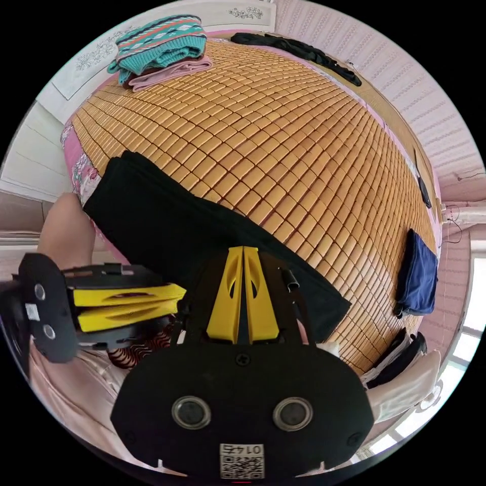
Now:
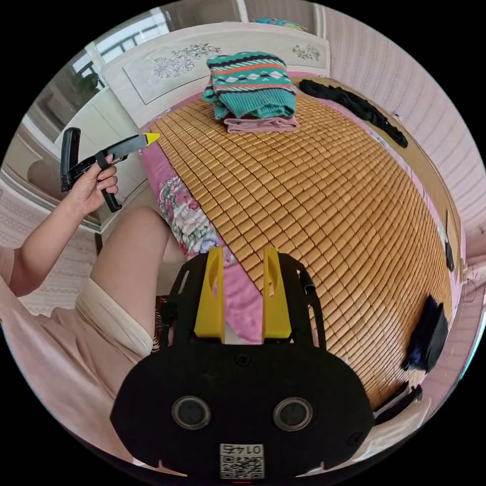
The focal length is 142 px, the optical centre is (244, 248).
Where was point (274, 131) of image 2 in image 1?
[184, 75]
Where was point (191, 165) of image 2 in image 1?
[95, 137]
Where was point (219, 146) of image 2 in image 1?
[123, 108]
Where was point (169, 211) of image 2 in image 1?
[78, 191]
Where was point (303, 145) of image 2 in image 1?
[216, 78]
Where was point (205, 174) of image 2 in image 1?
[106, 139]
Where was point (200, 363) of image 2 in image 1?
on the gripper
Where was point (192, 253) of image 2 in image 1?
[96, 227]
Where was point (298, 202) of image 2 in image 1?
[202, 130]
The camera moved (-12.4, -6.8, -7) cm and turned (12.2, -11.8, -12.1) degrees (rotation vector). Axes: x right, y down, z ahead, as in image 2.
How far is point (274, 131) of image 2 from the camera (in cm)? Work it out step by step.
Match in image 1: (184, 75)
Lens distortion: too large to triangulate
Estimated depth ≈ 38.8 cm
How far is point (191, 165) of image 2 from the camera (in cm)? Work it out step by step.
Match in image 1: (95, 137)
Lens distortion: too large to triangulate
Estimated depth ≈ 38.3 cm
